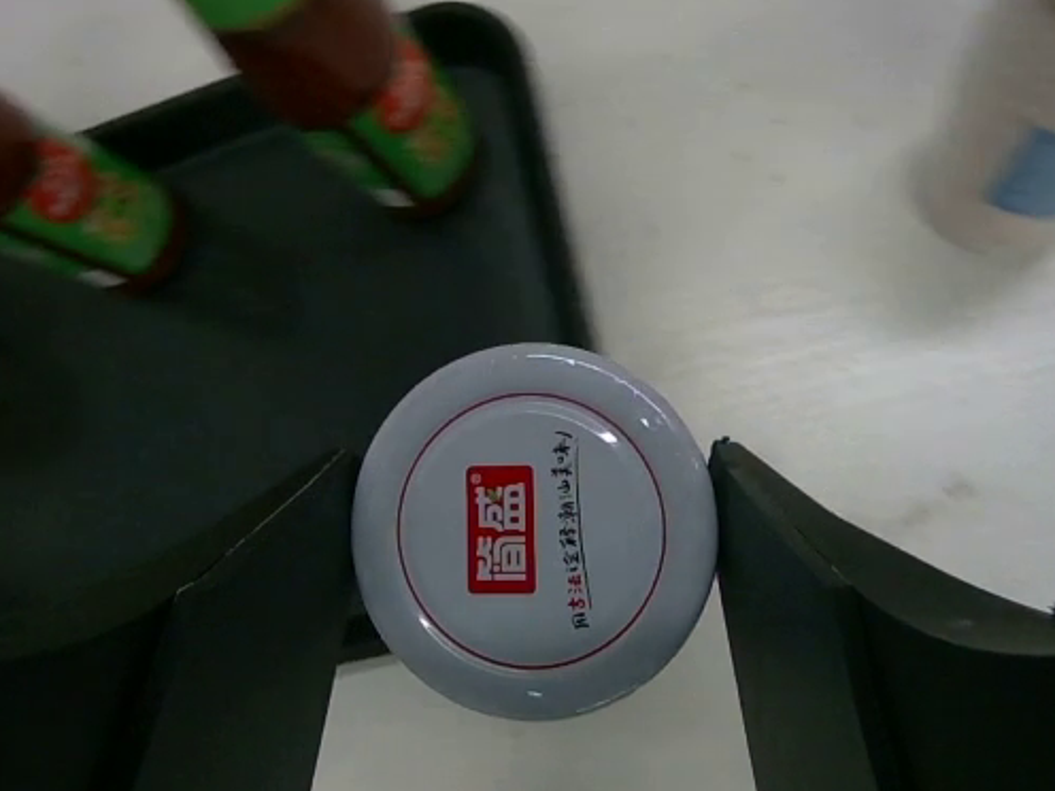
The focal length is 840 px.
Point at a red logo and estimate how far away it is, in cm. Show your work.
Position in the image: (500, 490)
Edges: (500, 466), (500, 592)
Span in pixels = 592 - 466 = 126 px
Actual span: about 2.0 cm
Depth = focal length * actual span / span in pixels = 840 * 2.0 / 126 = 13.3 cm
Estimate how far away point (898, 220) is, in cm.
29.7
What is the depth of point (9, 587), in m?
0.350
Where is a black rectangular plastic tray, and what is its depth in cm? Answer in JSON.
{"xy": [75, 424], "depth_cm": 35.9}
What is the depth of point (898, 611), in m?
0.074
